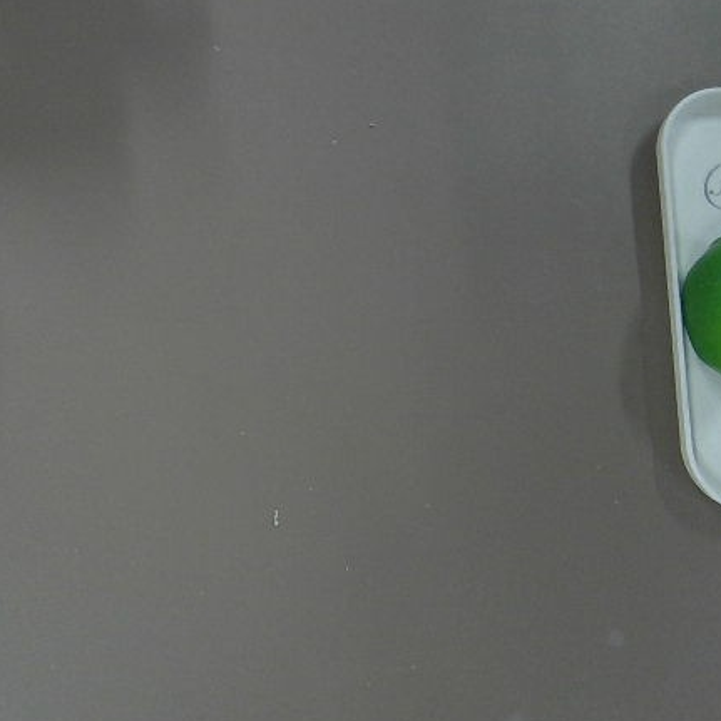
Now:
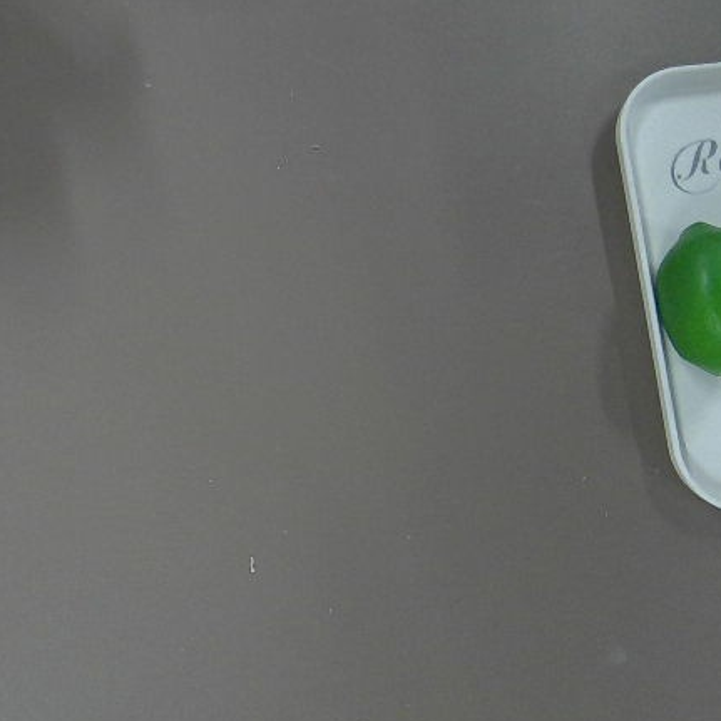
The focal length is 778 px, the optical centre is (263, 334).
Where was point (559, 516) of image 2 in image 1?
[572, 501]
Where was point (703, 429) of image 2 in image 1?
[714, 432]
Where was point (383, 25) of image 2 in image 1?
[446, 18]
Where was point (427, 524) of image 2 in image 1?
[446, 497]
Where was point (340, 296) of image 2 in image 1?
[382, 271]
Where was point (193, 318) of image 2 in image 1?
[239, 277]
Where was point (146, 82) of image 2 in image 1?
[214, 46]
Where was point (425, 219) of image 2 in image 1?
[470, 206]
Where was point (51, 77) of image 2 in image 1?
[122, 30]
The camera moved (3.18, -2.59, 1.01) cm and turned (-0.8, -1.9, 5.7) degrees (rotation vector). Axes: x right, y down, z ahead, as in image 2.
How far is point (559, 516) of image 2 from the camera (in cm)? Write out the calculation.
In image 1: (572, 501)
Lens distortion: small
Corrected for the turn = (572, 501) rotated by (0.8, 1.9, -5.7) degrees = (616, 459)
Disparity in x = 616 - 559 = 57 px
Pixels from centre = 616 - 263 = 353 px
Depth = (focal length * move right - pixels from centre * move ahead) / disparity = (778 * 3.18 - 353 * 1.01) / 57 = (2474.04 - 356.53) / 57 = 2117.51 / 57 = 37.1 cm
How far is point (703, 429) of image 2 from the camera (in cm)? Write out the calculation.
In image 1: (714, 432)
Lens distortion: small
Corrected for the turn = (714, 432) rotated by (0.8, 1.9, -5.7) degrees = (756, 375)
Disparity in y = 375 - 429 = -54 px
Pixels from centre = 375 - 334 = 41 px
Depth = (focal length * move down - pixels from centre * move ahead) / disparity = (778 * (-2.59) - 41 * 1.01) / (-54) = (-2015.02 - 41.41) / (-54) = -2056.43 / (-54) = 38.1 cm
